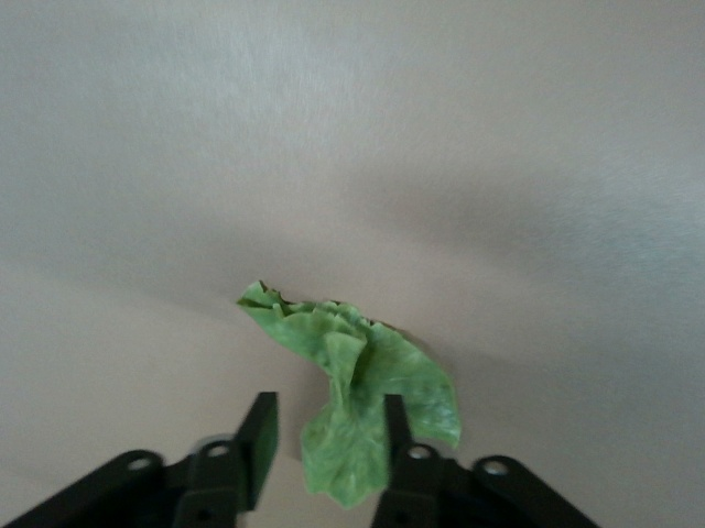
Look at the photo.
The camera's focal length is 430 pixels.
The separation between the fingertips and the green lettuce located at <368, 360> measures 70 millimetres.
